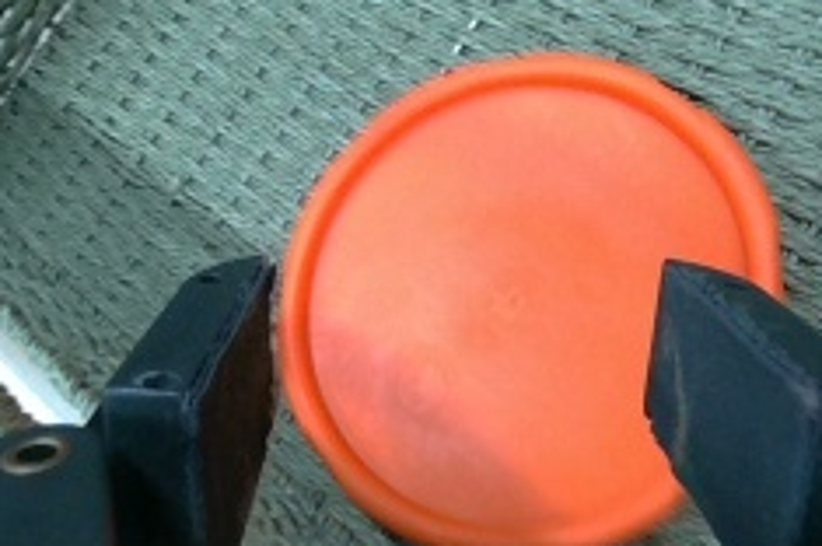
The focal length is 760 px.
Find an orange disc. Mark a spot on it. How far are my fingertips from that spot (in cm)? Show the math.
Where the fingertips would meet: at (447, 299), depth ≈ 11.2 cm
Orange disc: at (529, 299), depth ≈ 22.0 cm
Ahead = object depth - fingertip depth = 22.0 - 11.2 = 10.8 cm
Right of the fingertips ≈ 3.2 cm
Down from the fingertips ≈ 0.6 cm
Total distance = √(ahead² + right² + down²) = √(10.8² + 3.2² + 0.6²) = 11.3 cm
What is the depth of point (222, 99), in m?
0.308
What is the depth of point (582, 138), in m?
0.226
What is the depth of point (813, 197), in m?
0.216
